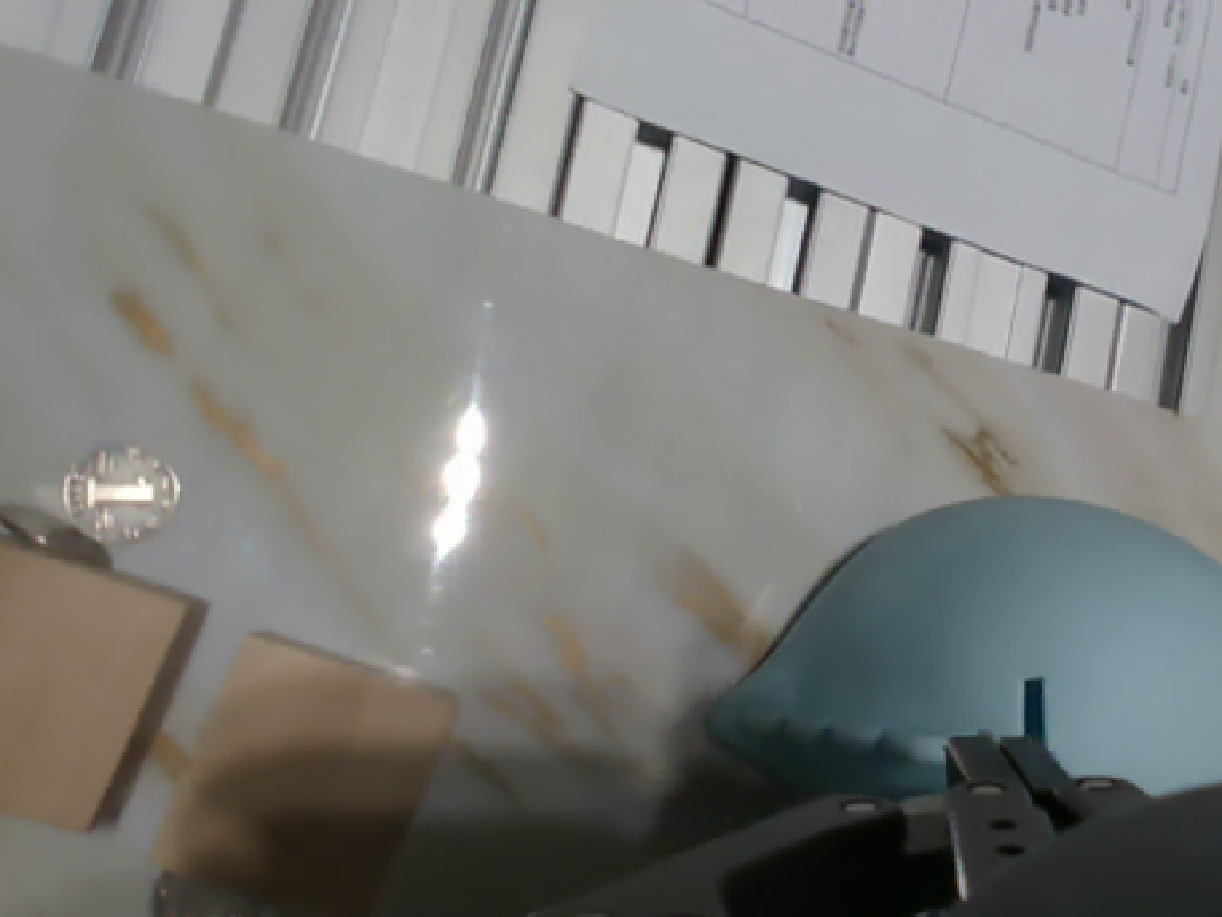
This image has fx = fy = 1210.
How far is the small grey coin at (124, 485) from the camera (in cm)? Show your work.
Real size ≈ 2.3 cm
Opposite edges: (93, 534), (146, 453)
Size in pixels = √((146 − 93)² + (534 − 453)²) = 97 px
Distance = focal length × real size ÷ size in pixels = 1210 × 2.3 ÷ 97 = 28.7 cm
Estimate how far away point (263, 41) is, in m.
0.32
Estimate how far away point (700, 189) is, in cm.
35.5
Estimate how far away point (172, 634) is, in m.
0.26
